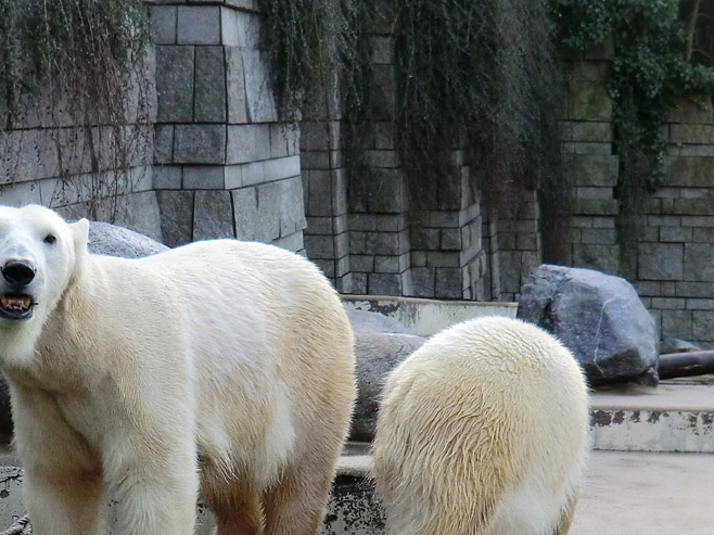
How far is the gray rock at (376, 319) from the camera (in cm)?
1182.8
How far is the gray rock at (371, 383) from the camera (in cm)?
853.1
